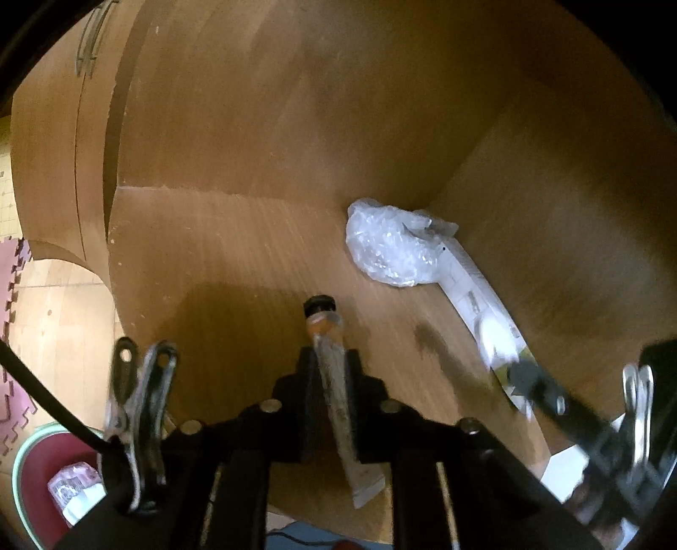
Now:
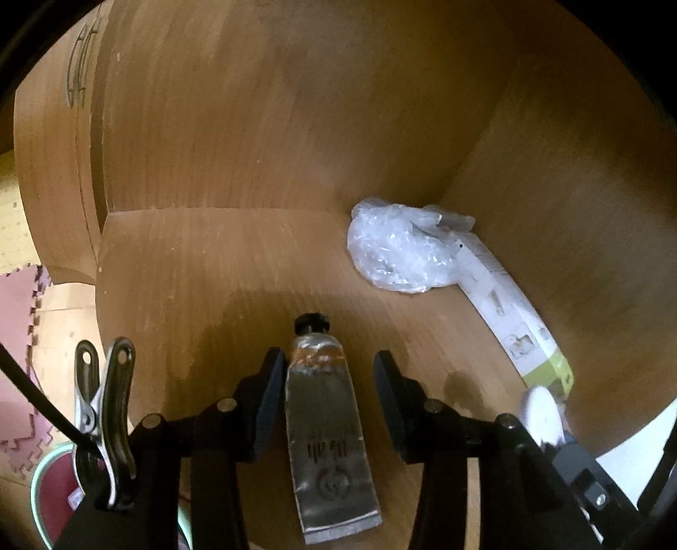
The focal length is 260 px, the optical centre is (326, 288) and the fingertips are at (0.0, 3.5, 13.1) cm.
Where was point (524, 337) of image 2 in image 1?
[496, 335]
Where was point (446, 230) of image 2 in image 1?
[431, 234]
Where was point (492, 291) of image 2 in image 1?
[470, 291]
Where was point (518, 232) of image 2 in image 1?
[498, 241]
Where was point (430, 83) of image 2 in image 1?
[434, 99]
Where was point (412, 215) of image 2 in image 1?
[405, 217]
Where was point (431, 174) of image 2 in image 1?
[423, 182]
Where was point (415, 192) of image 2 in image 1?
[406, 196]
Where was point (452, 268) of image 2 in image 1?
[436, 267]
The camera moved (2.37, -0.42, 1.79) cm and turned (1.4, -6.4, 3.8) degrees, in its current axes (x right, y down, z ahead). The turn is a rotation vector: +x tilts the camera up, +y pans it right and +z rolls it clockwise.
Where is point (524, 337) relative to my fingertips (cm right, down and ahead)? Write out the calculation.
In image 1: (496, 335)
Lens distortion: too large to triangulate
Estimated depth ≈ 18.8 cm
Right of the camera ≈ 18.6 cm
Down from the camera ≈ 4.7 cm
From the fingertips = (right, down, depth) − fingertips = (18.6, 4.7, 18.8) − (0.0, 3.5, 13.1) = (18.6, 1.2, 5.7) cm
Is that point where the fingertips would close? no
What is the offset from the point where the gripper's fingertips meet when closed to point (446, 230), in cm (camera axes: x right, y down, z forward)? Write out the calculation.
In image 1: (431, 234)
Lens distortion: too large to triangulate
Estimated depth ≈ 25.2 cm
Right of the camera ≈ 12.9 cm
Down from the camera ≈ -6.2 cm
From the fingertips = (right, down, depth) − fingertips = (12.9, -6.2, 25.2) − (0.0, 3.5, 13.1) = (12.9, -9.7, 12.1) cm
Is that point where the fingertips would close? no
